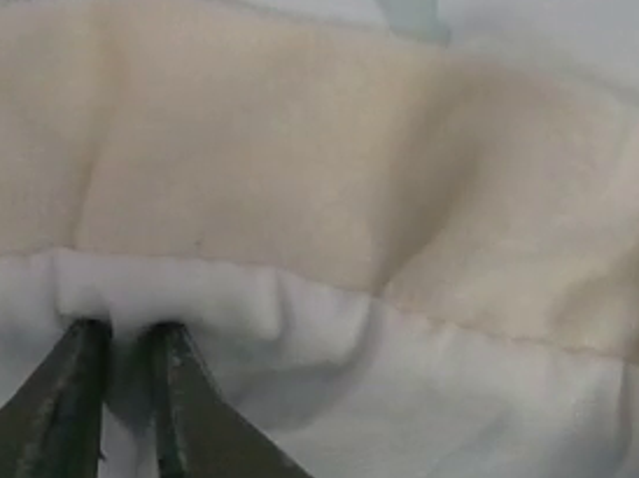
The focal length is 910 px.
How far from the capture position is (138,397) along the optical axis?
0.14 meters

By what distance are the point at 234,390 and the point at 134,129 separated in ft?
0.15

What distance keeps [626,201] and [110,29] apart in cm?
8.1

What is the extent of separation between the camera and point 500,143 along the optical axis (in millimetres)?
137

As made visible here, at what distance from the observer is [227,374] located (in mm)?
146

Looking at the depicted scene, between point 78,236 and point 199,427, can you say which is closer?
point 199,427

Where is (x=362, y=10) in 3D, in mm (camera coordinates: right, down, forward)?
(6, -34, 135)

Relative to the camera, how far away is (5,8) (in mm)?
131

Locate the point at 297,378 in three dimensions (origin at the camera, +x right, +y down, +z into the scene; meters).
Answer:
(-0.004, 0.022, 0.145)

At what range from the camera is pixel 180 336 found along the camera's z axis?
13.4 centimetres

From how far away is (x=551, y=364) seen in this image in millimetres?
147

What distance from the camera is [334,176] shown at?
0.457 ft

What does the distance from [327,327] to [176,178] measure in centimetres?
3.2

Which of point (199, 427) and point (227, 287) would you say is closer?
point (199, 427)

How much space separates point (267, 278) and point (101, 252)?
2.6 cm

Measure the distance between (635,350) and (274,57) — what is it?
0.07 metres

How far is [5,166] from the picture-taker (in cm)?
13.5

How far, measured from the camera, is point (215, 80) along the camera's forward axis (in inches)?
5.30

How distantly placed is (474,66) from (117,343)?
0.07 metres

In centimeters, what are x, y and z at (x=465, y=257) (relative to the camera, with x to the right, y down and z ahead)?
(2.1, 0.3, 14.0)
